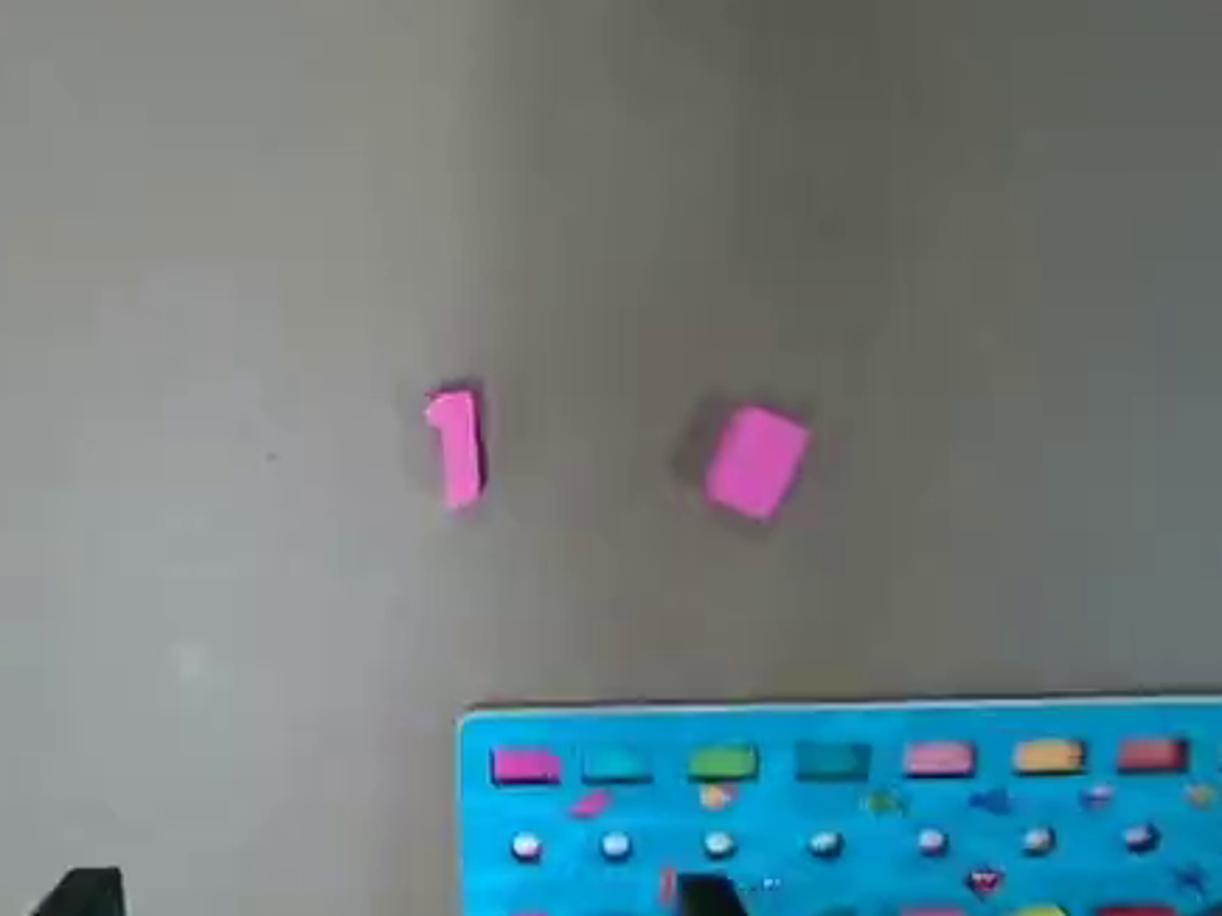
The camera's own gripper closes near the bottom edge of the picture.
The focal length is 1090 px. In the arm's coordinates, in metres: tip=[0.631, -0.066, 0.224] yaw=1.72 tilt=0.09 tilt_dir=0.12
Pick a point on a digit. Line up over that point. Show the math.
Digit: pixel (459, 448)
Where the gripper would land: (451, 550)
Offset right in the picture ≈ 0.004 m
Offset up in the picture ≈ 0.038 m
Picture right, in the arm's axes = (cos(yaw), sin(yaw)) = (cos(1.72), sin(1.72)) = (-0.149, 0.989)
Picture up, in the arm's axes = (-sin(yaw), cos(yaw)) = (-0.989, -0.149)
Move = offset right × picture right + offset up × picture up = 0.004 × (-0.149, 0.989) + 0.038 × (-0.989, -0.149) = (-0.038, -0.002) m
Goal = tip + move = (0.631, -0.066) + (-0.038, -0.002) = (0.593, -0.068) m
Length of the move = √((-0.038)² + (-0.002)²) = 0.038 m
Lined up before the move (within 0.02 m)? 0.038 ≥ 0.02, so no
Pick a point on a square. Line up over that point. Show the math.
Square: pixel (754, 459)
Where the gripper would land: (451, 550)
Offset right in the picture ≈ 0.100 m
Offset up in the picture ≈ 0.033 m
Picture right, in the arm's axes = (cos(yaw), sin(yaw)) = (cos(1.72), sin(1.72)) = (-0.149, 0.989)
Picture up, in the arm's axes = (-sin(yaw), cos(yaw)) = (-0.989, -0.149)
Move = offset right × picture right + offset up × picture up = 0.100 × (-0.149, 0.989) + 0.033 × (-0.989, -0.149) = (-0.048, 0.094) m
Goal = tip + move = (0.631, -0.066) + (-0.048, 0.094) = (0.583, 0.028) m
Length of the move = √((-0.048)² + 0.094²) = 0.106 m
Lined up before the move (within 0.02 m)? 0.106 ≥ 0.02, so no
